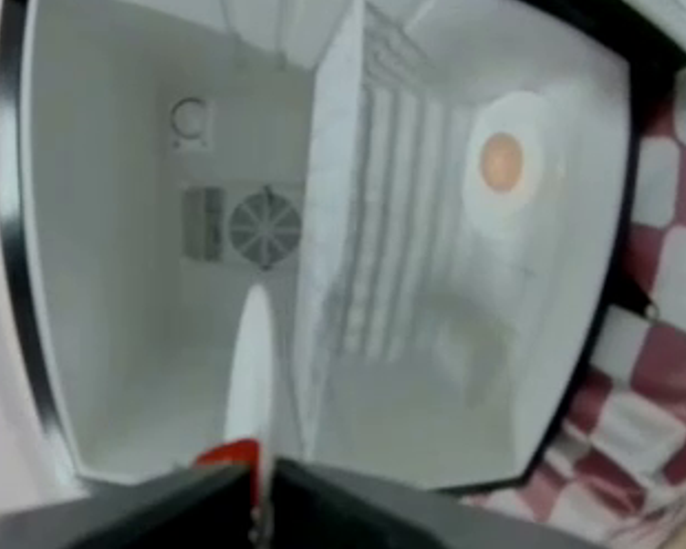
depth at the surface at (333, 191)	24.7 cm.
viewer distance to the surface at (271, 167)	36.3 cm.
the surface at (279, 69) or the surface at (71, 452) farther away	The surface at (279, 69).
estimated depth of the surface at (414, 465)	28.4 cm.
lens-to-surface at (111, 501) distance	5.5 cm.
